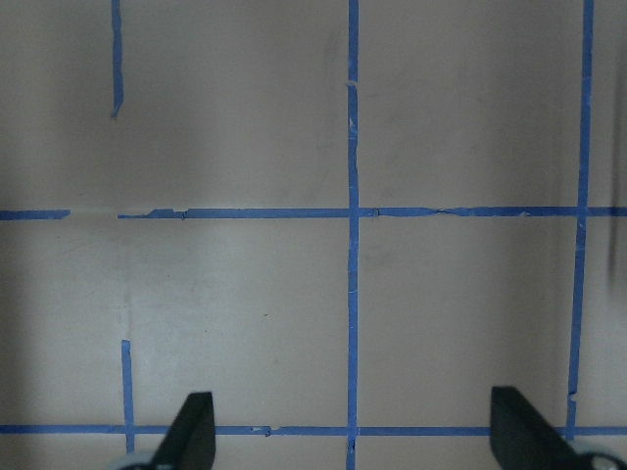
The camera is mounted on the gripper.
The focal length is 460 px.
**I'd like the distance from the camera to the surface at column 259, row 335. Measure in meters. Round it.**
0.49

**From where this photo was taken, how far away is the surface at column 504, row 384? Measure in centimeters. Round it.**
49

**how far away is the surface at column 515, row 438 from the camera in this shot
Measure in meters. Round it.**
0.13

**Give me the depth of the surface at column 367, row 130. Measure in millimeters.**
469

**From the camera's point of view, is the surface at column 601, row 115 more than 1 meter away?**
Nope

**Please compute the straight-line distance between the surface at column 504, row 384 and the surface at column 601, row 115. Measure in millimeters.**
298

